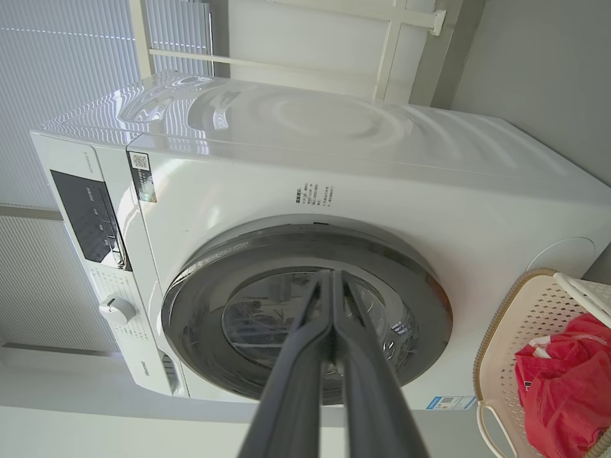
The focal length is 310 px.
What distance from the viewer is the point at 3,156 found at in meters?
1.22

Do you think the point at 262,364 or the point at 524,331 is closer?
the point at 524,331

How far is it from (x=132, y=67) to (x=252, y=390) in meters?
1.07

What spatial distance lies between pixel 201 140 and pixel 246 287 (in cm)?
22.0

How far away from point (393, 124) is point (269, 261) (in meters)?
0.34

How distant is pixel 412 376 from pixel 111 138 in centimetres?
61.3

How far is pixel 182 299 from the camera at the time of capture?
0.47m

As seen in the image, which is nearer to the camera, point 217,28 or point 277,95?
point 277,95

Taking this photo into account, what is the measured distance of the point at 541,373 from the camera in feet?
1.30

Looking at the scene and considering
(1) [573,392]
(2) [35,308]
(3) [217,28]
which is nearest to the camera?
(1) [573,392]

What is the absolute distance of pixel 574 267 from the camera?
0.45 metres

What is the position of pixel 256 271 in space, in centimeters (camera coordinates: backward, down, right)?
(-44.3, 6.0, -6.9)

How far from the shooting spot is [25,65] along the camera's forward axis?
1035mm

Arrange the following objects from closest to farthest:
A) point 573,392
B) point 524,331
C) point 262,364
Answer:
1. point 573,392
2. point 524,331
3. point 262,364

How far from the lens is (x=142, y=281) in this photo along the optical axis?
50.8 cm

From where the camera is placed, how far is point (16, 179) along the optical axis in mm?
1275

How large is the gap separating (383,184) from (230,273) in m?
0.24

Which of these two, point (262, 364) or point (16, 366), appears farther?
point (16, 366)

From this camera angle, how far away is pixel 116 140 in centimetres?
38.9

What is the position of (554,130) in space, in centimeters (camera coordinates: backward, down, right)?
(-57.1, -19.2, 48.1)

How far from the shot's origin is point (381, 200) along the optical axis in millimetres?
398

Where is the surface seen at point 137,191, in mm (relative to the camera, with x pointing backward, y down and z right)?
(-411, -49, -217)

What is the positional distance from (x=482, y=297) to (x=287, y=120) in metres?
0.43
